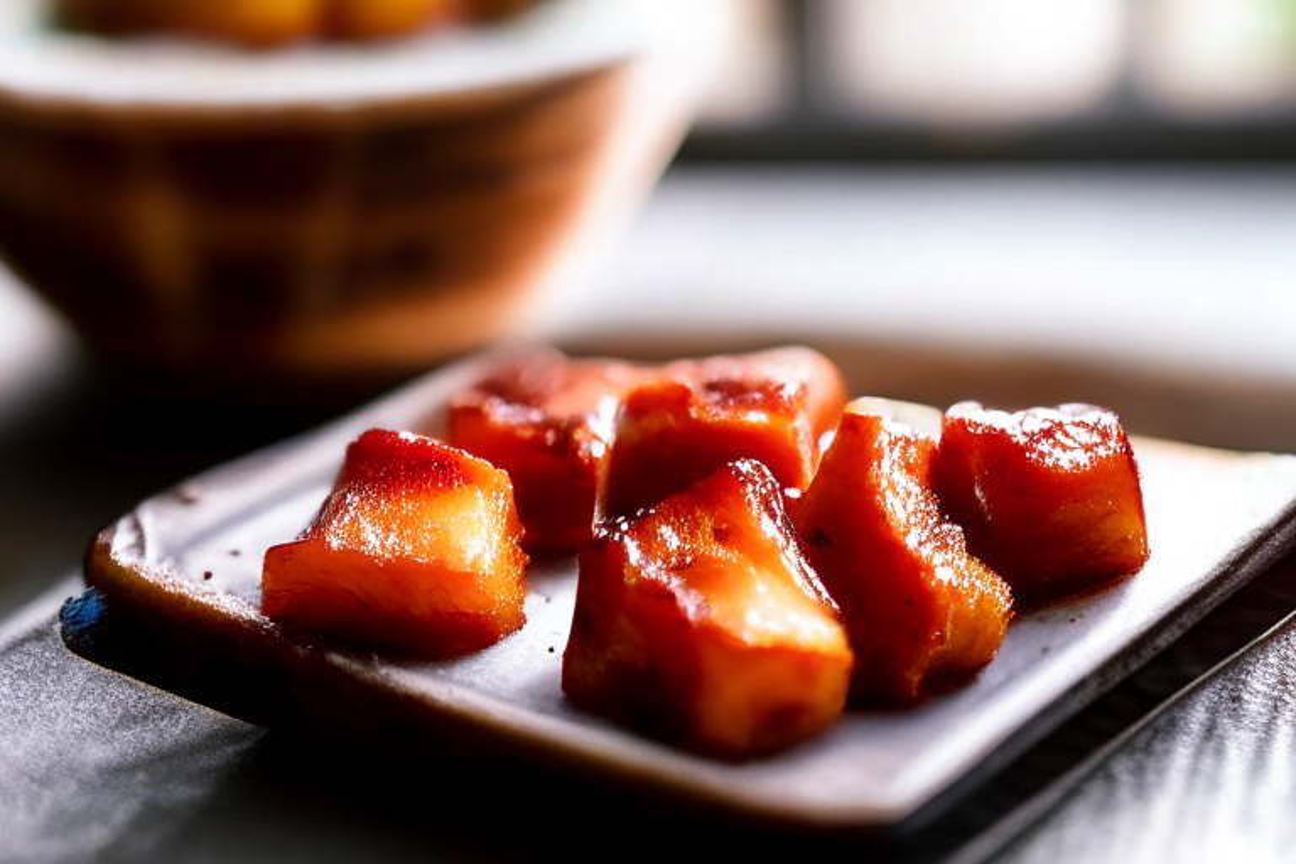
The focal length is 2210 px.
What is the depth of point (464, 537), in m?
0.301
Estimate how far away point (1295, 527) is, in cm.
31.8
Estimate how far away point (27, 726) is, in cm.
30.8
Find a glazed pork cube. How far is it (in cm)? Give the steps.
Pixel: (898, 564)
Edge pixels: (847, 409), (942, 689)
Apparent size = √((942 − 847)² + (689 − 409)²) = 296 px
Real size ≈ 3.9 cm
Distance = focal length × real size ÷ apparent size = 2210 × 3.9 ÷ 296 = 29.1 cm
